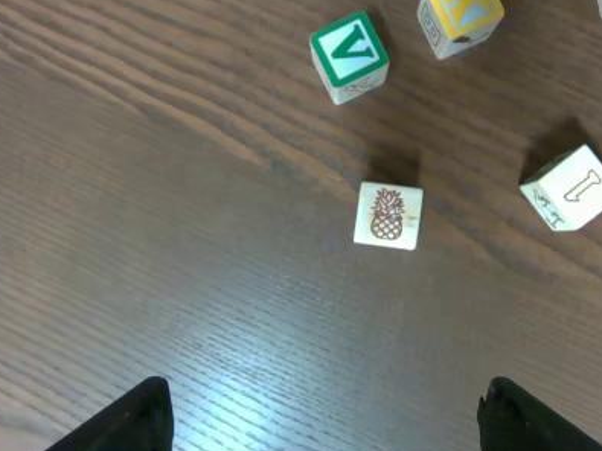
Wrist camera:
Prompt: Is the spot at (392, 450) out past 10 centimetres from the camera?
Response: yes

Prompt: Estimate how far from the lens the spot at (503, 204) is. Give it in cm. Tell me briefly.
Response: 26.1 centimetres.

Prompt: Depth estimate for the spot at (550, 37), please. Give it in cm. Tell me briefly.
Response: 26.1 centimetres from the camera.

